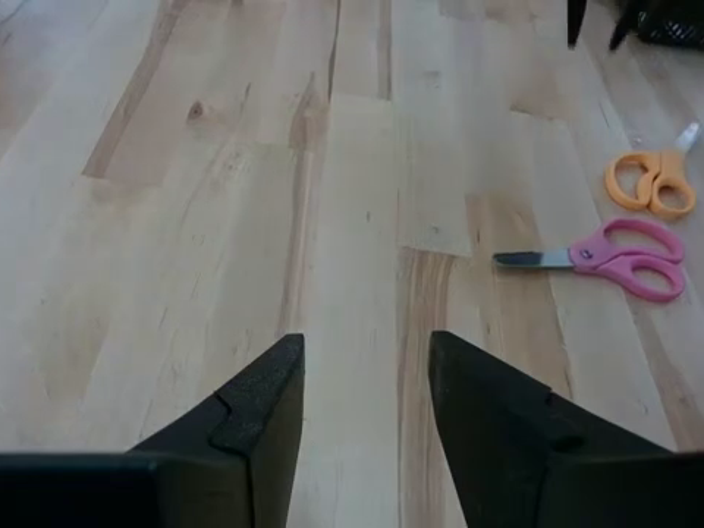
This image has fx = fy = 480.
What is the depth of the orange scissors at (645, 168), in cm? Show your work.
Real span ≈ 5.2 cm
Endpoints: (609, 167), (684, 171)
Span in the image = √((684 − 609)² + (171 − 167)²) = 75 px
Distance from the camera = focal length × real span / span in the image = 480 × 5.2 / 75 = 33.3 cm
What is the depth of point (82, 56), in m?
0.312
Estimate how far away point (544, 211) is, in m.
0.288
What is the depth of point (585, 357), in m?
0.233
